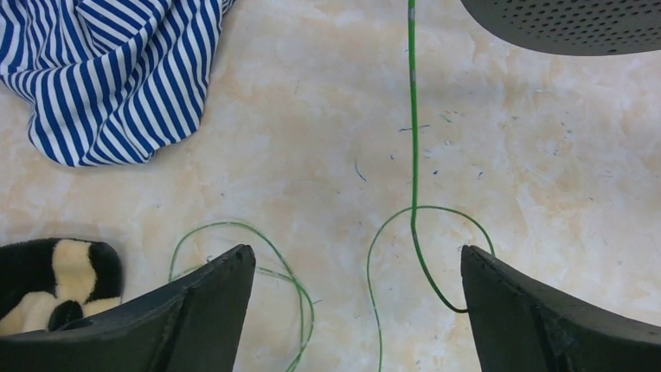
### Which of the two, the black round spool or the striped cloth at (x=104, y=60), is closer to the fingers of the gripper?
The black round spool

